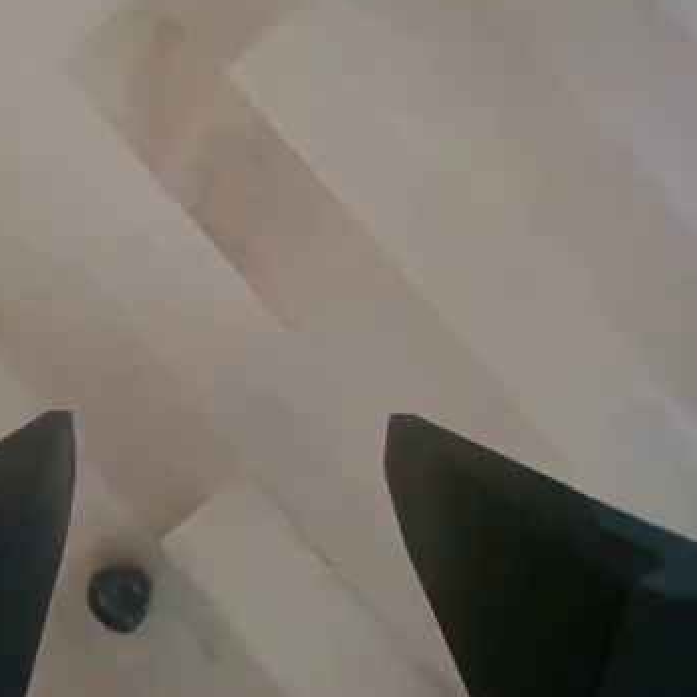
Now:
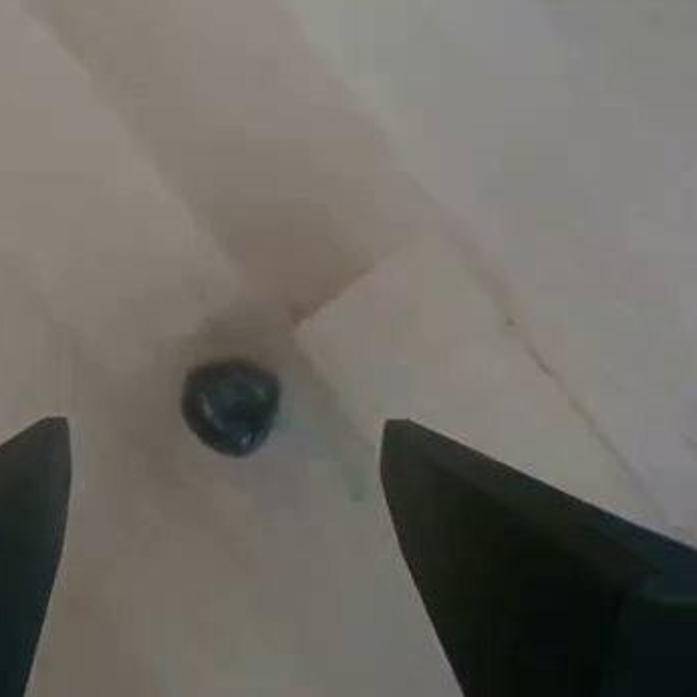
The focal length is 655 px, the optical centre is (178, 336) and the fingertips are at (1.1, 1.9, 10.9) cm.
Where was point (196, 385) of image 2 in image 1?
[95, 585]
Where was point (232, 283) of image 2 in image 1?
[117, 508]
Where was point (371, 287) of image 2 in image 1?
[211, 511]
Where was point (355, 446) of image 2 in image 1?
[208, 618]
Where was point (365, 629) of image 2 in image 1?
out of view
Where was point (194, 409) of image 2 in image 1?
[94, 602]
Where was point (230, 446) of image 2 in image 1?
[120, 626]
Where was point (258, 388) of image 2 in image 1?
[135, 586]
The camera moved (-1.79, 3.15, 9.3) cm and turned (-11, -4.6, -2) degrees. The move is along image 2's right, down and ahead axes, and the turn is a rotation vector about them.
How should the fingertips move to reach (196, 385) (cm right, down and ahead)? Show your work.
Same point in image 1: (95, 585)
Lens distortion: small
With the camera's turn undone = (95, 585) rotated by (11, 4.6, 2) degrees = (145, 446)
Shift in y = 446 - 385 = 61 px
Pixels from centre = 446 - 336 = 110 px
Depth = (focal length * move down - pixels from centre * move ahead) / shift = (655 * 3.15 - 110 * 9.3) / 61 = (2063.25 - 1023) / 61 = 1040.25 / 61 = 17.1 cm
Right of the camera = (x - centre x) * depth / focal length = (196 - 178) * 17.1 / 655 = 0.5 cm
Down from the camera = (y - centre y) * depth / focal length = (385 - 336) * 17.1 / 655 = 1.3 cm
From the fingertips = (right, down, depth) - fingertips = (0.5, 1.3, 17.1) - (1.1, 1.9, 10.9) = (-0.6, -0.6, 6.2) cm
Would the fingertips close on that exact spot? no
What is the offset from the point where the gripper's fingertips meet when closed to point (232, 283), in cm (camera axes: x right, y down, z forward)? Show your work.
Same point in image 1: (117, 508)
Lens distortion: small
With the camera's turn undone = (117, 508) rotated by (11, 4.6, 2) degrees = (167, 377)
Shift in y = 377 - 283 = 94 px
Pixels from centre = 377 - 336 = 41 px
Depth = (focal length * move down - pixels from centre * move ahead) / shift = (655 * 3.15 - 41 * 9.3) / 94 = (2063.25 - 381.3) / 94 = 1681.95 / 94 = 17.9 cm
Right of the camera = (x - centre x) * depth / focal length = (232 - 178) * 17.9 / 655 = 1.5 cm
Down from the camera = (y - centre y) * depth / focal length = (283 - 336) * 17.9 / 655 = -1.4 cm
From the fingertips = (right, down, depth) - fingertips = (1.5, -1.4, 17.9) - (1.1, 1.9, 10.9) = (0.4, -3.3, 7.0) cm
Would the fingertips close on that exact spot? no
